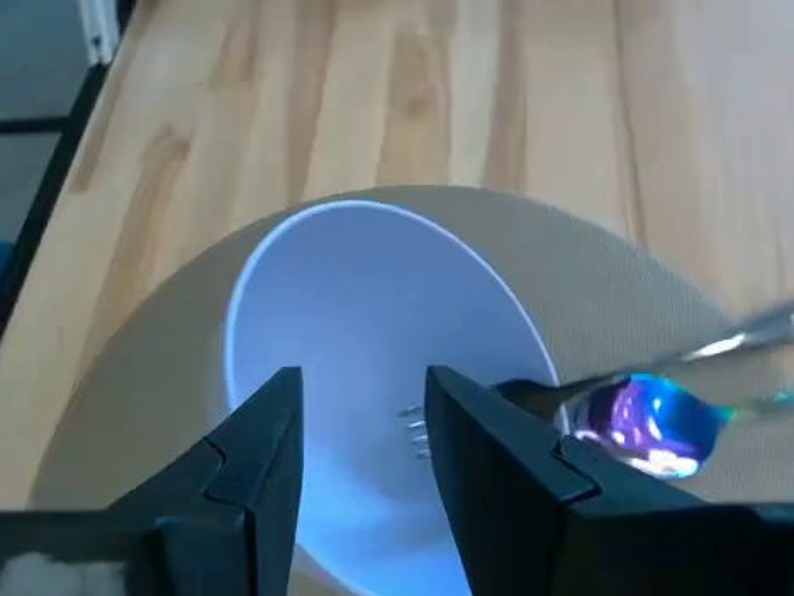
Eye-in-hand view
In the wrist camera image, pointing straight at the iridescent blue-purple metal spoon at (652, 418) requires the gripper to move down.
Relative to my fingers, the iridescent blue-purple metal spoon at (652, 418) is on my right.
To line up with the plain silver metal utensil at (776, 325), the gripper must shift right.
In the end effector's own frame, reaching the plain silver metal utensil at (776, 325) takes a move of 0.194 m right, 0.041 m down and 0.132 m forward.
